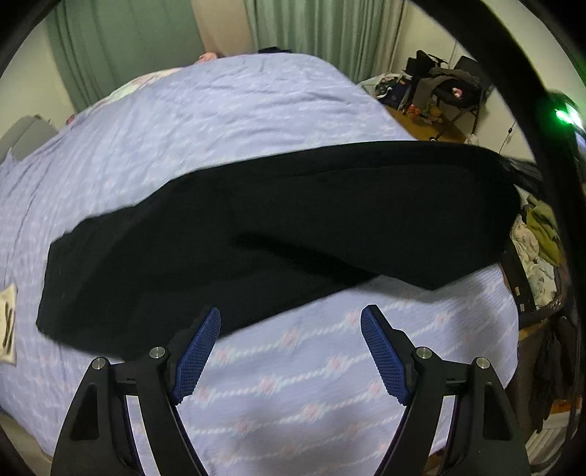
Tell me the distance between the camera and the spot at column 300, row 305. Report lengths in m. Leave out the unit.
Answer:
0.296
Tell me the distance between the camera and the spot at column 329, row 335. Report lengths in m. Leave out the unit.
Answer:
0.277
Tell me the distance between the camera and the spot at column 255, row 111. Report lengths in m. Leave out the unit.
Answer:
0.535
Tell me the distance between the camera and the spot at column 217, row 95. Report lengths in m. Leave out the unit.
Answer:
0.611
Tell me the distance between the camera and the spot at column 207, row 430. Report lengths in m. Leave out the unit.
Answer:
0.208
